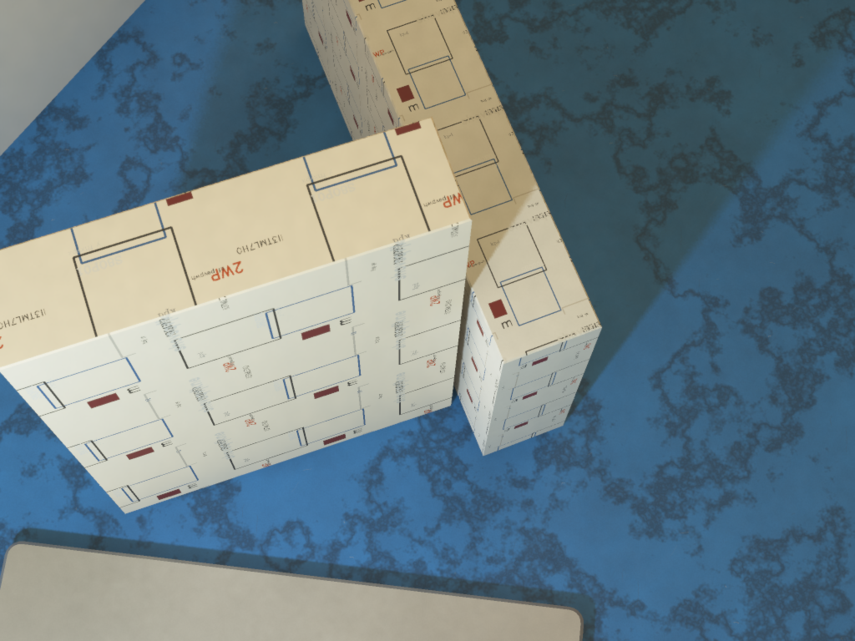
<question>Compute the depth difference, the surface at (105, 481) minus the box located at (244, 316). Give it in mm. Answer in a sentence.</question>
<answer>The surface at (105, 481) sits 160 mm further back.</answer>
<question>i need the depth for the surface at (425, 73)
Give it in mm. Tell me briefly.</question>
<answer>Looks like 765 mm.</answer>
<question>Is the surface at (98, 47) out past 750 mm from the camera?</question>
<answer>yes</answer>
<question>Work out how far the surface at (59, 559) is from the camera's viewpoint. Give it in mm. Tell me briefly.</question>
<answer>About 859 mm.</answer>
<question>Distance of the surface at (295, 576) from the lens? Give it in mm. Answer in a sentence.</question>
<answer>It's 858 mm away.</answer>
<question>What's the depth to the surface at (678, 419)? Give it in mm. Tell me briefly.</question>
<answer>903 mm.</answer>
